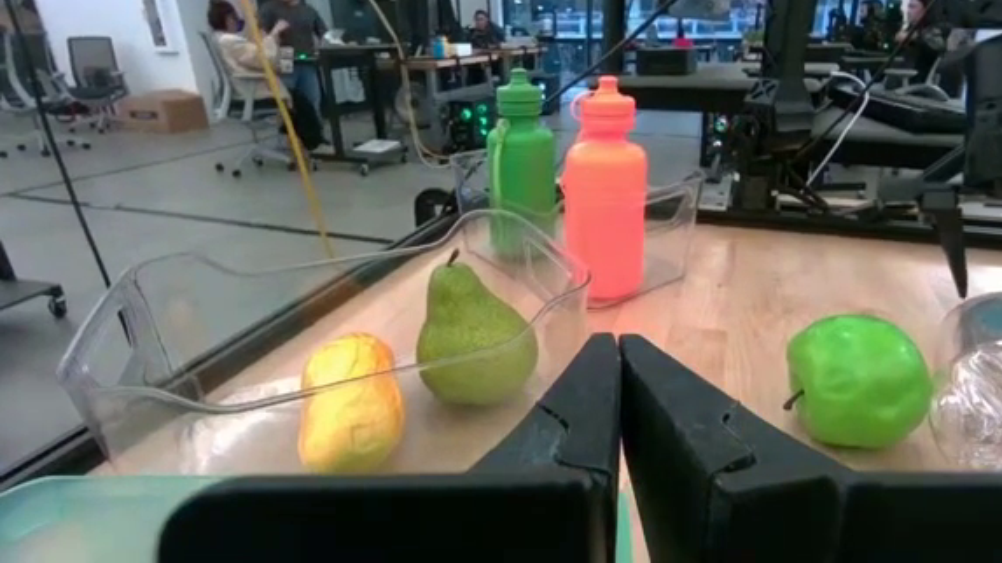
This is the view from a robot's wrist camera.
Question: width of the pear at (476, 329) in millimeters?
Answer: About 79 mm.

